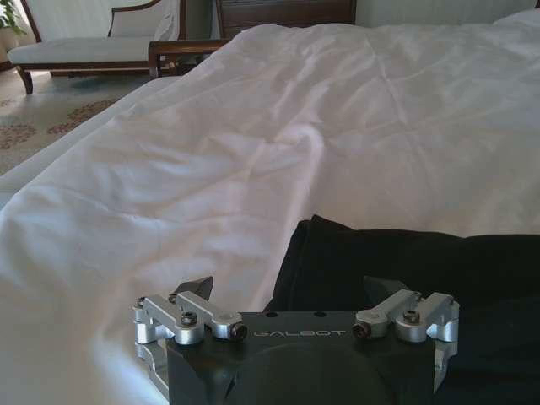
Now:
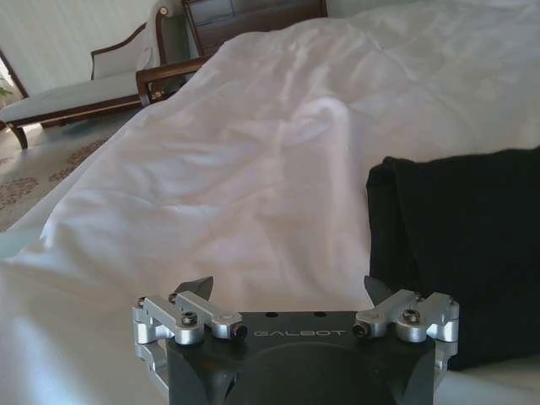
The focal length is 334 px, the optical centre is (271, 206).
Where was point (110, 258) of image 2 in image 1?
[52, 263]
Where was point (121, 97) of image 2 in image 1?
[133, 61]
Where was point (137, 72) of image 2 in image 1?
[151, 43]
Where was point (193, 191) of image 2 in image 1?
[154, 203]
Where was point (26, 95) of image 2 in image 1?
[39, 39]
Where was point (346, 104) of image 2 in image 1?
[325, 138]
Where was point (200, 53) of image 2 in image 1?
[221, 33]
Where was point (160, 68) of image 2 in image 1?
[175, 43]
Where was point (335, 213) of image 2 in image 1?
[276, 259]
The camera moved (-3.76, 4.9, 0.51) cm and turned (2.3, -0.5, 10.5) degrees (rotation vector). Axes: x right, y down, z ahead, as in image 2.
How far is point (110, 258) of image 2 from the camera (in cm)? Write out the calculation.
In image 1: (52, 263)
Lens distortion: small
With the camera's turn undone = (52, 263) rotated by (-2.3, 0.5, -10.5) degrees = (69, 315)
Shift in y = 315 - 258 = 57 px
Pixels from centre = 315 - 206 = 109 px
Depth = (focal length * move down - pixels from centre * move ahead) / shift = (334 * 4.9 - 109 * 0.51) / 57 = (1636.6 - 55.59) / 57 = 1581.01 / 57 = 27.7 cm
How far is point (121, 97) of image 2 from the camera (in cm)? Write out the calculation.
In image 1: (133, 61)
Lens distortion: small
With the camera's turn undone = (133, 61) rotated by (-2.3, 0.5, -10.5) degrees = (116, 104)
Shift in y = 104 - 97 = 7 px, too small to triangulate
Depth: about 283.3 cm
